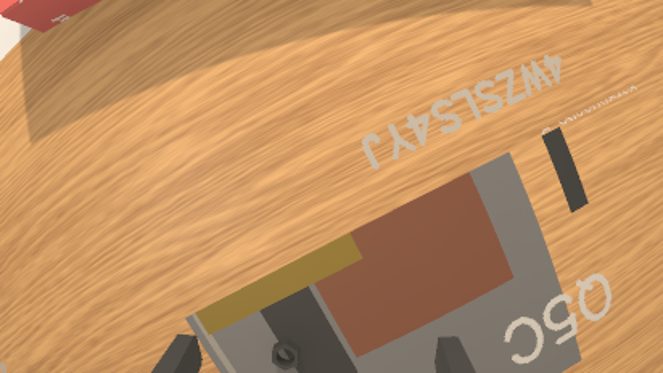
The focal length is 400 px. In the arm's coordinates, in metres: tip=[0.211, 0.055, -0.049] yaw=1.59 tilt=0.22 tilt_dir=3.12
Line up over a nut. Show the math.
Nut: at (285, 362)
Spot straight below the gripper: (320, 315)
Error right in the picture ≈ -0.013 m
Error up in the picture ≈ -0.018 m
Picture right, in the arm's axes = (cos(yaw), sin(yaw)) = (cos(1.59), sin(1.59)) = (-0.019, 1.000)
Picture up, in the arm's axes = (-sin(yaw), cos(yaw)) = (-1.000, -0.019)
Move = error right × picture right + error up × picture up = -0.013 × (-0.019, 1.000) + (-0.018) × (-1.000, -0.019) = (0.018, -0.013) m
Target = tip + move = (0.211, 0.055) + (0.018, -0.013) = (0.229, 0.042) m
Distance to move = √(0.018² + (-0.013)²) = 0.022 m
Lined up to begin with (within 0.02 m)? 0.022 ≥ 0.02, so no
